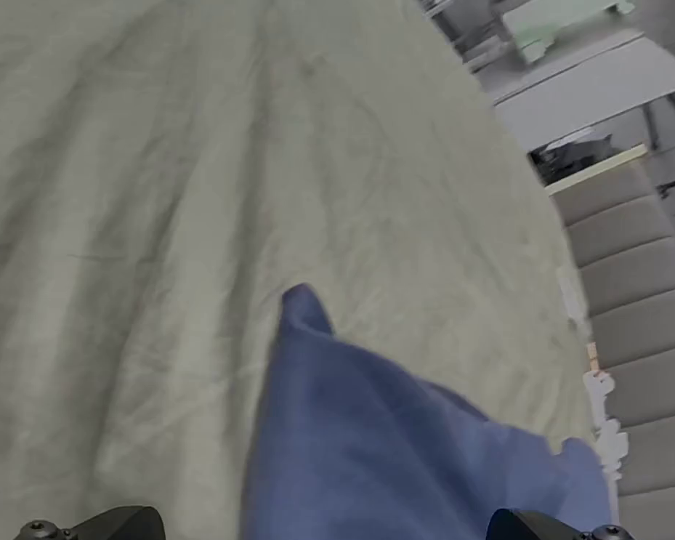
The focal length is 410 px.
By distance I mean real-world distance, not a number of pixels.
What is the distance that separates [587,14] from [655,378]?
12.541 ft

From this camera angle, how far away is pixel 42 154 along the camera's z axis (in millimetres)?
96

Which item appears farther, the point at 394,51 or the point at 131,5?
the point at 394,51

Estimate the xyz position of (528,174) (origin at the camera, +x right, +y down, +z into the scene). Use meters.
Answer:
(0.537, -0.283, 1.084)

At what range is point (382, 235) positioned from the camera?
0.756 ft

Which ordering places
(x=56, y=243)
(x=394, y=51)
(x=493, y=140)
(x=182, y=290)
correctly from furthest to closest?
1. (x=493, y=140)
2. (x=394, y=51)
3. (x=182, y=290)
4. (x=56, y=243)

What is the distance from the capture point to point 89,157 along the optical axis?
10.8 centimetres

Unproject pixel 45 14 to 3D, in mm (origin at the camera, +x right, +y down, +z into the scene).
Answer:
(-105, -99, 110)

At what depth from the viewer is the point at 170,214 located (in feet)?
0.41

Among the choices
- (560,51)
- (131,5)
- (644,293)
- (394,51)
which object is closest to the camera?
(131,5)

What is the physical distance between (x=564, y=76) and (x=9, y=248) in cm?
384.8

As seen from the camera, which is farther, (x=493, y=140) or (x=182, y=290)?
(x=493, y=140)

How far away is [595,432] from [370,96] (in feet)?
2.52

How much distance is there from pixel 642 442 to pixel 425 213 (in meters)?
0.91

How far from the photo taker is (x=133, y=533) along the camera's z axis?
74mm

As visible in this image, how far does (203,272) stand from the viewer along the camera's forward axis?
0.415ft

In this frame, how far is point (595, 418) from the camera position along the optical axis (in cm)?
70.0

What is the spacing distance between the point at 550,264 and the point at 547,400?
1.370 ft

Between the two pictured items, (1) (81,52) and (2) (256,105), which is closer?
(1) (81,52)

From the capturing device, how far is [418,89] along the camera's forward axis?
454 millimetres

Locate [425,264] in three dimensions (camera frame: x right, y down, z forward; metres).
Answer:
(0.057, -0.004, 0.263)

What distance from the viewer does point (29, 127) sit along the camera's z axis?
0.10 m

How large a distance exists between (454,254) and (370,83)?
6.19 inches
